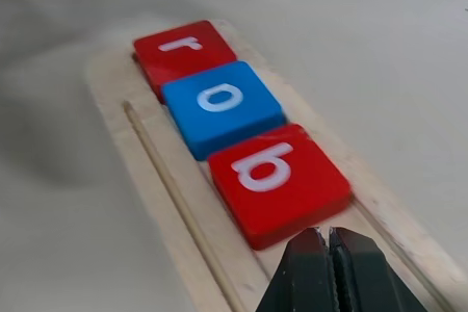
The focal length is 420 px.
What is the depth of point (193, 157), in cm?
12.6
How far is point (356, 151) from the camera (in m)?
0.129
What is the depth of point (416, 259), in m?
0.105
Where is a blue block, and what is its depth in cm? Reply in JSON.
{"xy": [222, 106], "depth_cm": 13.1}
